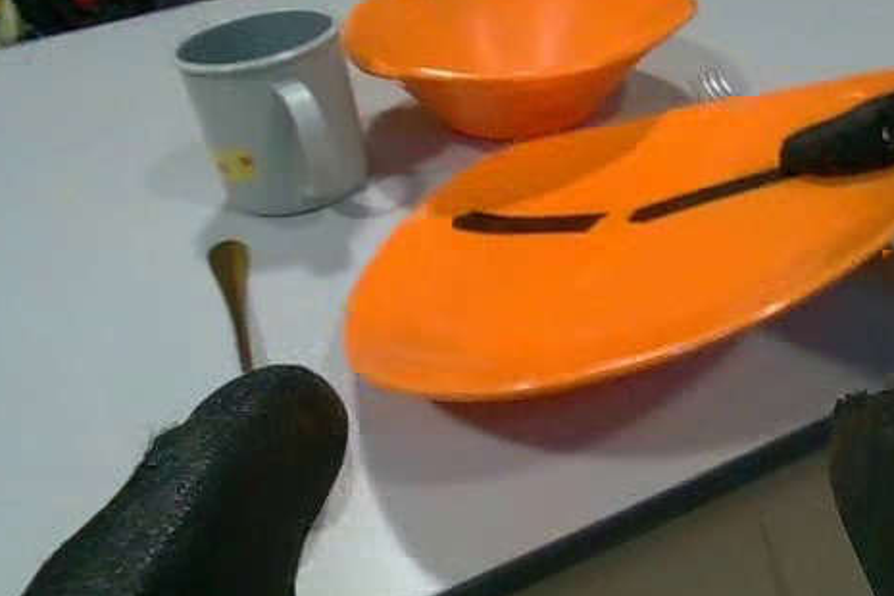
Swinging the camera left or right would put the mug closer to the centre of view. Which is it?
left

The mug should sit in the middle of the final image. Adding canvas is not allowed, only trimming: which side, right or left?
right

